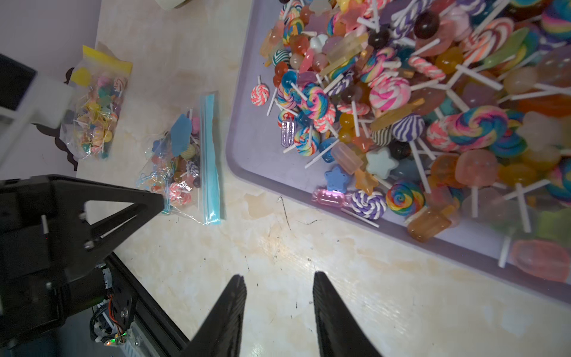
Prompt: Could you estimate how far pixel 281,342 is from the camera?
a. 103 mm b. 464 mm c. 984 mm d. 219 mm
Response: d

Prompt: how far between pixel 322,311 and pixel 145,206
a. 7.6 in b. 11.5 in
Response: a

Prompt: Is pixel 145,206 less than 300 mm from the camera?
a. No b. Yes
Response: b

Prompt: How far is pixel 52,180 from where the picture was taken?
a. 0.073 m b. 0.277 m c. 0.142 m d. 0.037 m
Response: c

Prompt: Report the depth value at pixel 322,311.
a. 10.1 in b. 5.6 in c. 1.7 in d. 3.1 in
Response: d

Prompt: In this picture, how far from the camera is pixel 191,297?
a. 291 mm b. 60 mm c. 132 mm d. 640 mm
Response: a

